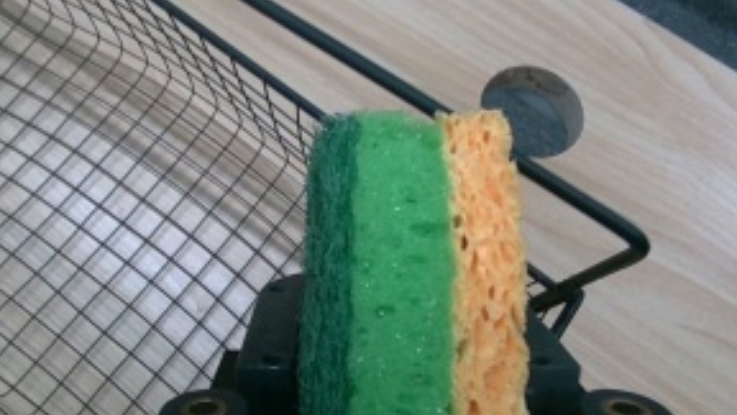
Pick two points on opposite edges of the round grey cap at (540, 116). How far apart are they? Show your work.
True span ≈ 4.9 cm
Endpoints: (506, 66), (563, 149)
Apparent span = √((563 - 506)² + (149 - 66)²) = 101 px
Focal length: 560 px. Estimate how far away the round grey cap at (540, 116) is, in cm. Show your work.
Depth = focal length × true span / apparent span = 560 × 4.9 / 101 = 27.2 cm
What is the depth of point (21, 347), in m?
0.22
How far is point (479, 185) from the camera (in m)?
0.07
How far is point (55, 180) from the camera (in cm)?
23.8
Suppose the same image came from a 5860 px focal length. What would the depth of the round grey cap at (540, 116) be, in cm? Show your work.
Depth = focal length × true span / apparent span = 5860 × 4.9 / 101 = 284.3 cm
